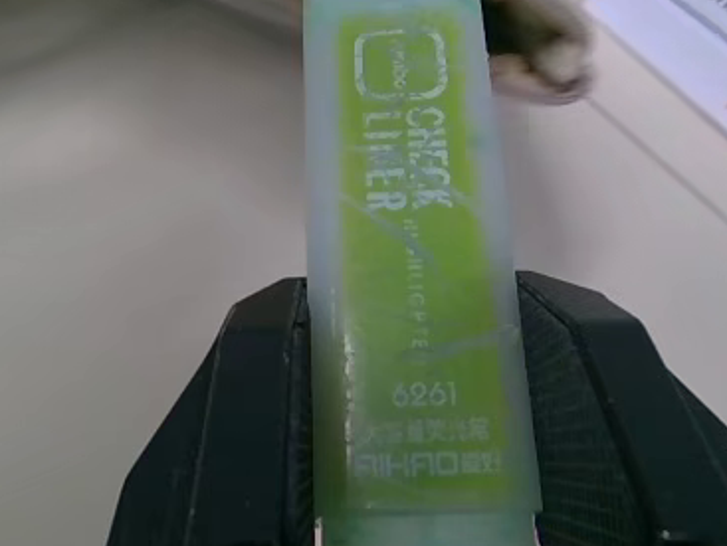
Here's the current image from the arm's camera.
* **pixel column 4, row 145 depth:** 194 mm
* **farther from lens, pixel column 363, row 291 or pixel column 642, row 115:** Pixel column 642, row 115
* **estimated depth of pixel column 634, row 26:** 322 mm
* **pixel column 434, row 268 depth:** 85 mm
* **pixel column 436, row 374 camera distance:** 81 mm
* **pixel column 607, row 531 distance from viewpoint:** 64 mm
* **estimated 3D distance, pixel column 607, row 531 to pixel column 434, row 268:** 32 mm
